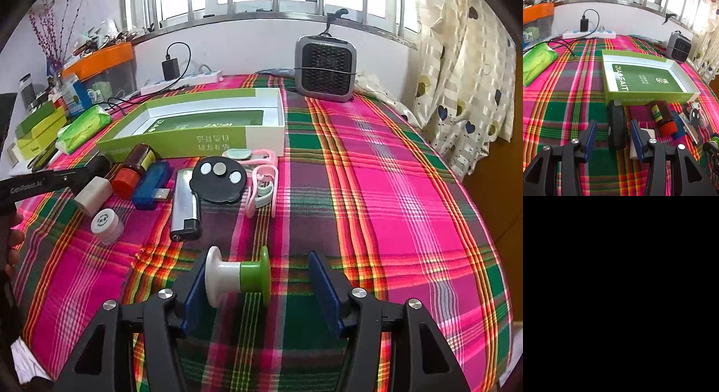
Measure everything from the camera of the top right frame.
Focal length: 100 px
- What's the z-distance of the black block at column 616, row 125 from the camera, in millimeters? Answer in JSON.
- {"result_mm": 115}
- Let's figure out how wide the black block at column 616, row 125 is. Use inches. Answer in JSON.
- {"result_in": 0.9}
